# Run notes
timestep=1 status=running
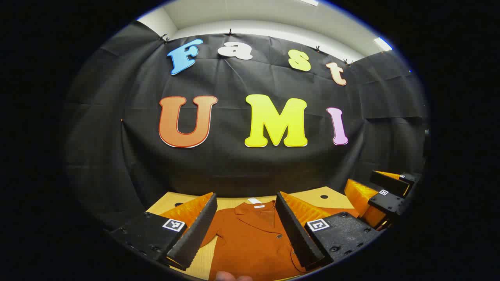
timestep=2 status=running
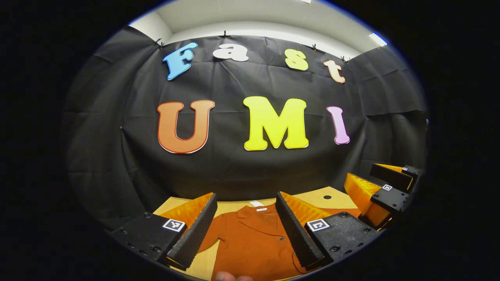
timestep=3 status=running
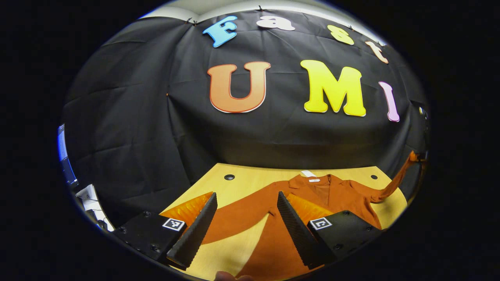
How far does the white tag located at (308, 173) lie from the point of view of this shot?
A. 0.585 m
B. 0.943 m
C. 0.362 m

A

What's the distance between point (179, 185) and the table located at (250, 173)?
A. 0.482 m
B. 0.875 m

A

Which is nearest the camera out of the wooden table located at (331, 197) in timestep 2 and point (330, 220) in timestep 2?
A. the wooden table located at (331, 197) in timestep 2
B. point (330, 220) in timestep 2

B

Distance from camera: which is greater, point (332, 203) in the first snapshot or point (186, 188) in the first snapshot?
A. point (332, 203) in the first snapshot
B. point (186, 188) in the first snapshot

B

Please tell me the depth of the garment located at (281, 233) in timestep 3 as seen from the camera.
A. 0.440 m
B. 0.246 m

B

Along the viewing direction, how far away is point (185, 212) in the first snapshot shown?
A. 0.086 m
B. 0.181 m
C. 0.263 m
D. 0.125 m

A

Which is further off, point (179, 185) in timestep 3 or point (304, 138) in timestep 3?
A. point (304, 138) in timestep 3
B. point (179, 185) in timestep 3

B

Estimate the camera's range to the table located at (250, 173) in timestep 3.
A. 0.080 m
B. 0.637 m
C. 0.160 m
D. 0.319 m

B

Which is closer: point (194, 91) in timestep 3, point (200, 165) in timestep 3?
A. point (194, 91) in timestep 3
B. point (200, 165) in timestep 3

A

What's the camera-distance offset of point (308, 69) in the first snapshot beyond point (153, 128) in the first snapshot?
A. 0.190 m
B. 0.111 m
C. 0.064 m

B

